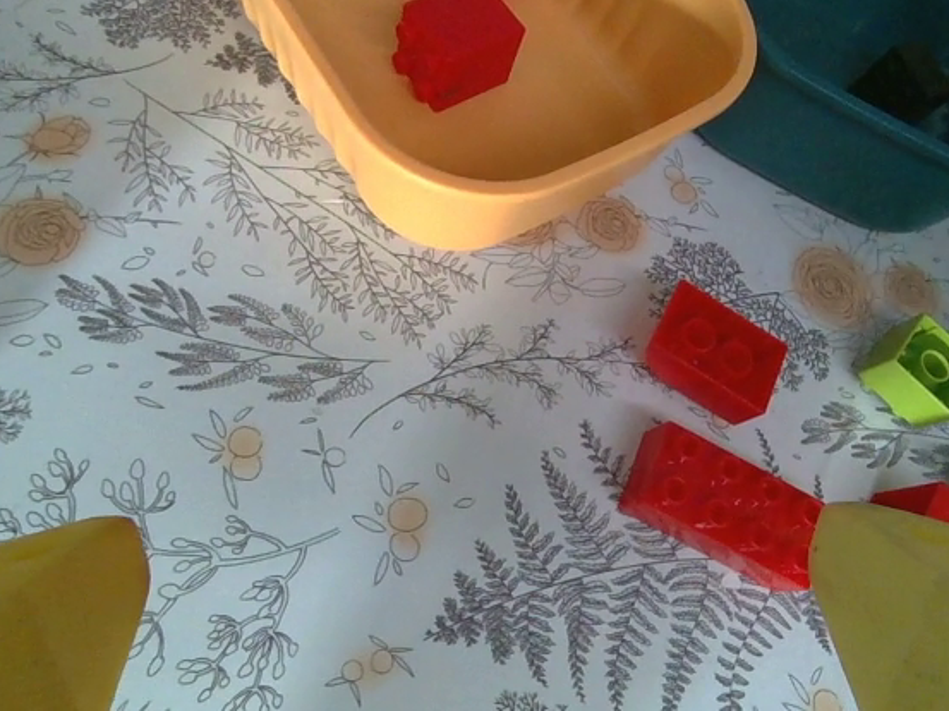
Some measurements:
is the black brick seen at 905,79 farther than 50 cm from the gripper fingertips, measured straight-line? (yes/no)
No.

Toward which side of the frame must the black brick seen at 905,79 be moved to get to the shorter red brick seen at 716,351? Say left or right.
Left.

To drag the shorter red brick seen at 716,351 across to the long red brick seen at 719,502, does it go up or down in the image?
Down.

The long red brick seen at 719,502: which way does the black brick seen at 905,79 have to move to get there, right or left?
Left.

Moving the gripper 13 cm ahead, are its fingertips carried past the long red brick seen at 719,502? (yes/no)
Yes.

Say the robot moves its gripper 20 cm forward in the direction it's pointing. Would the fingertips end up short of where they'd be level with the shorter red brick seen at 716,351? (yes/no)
No.

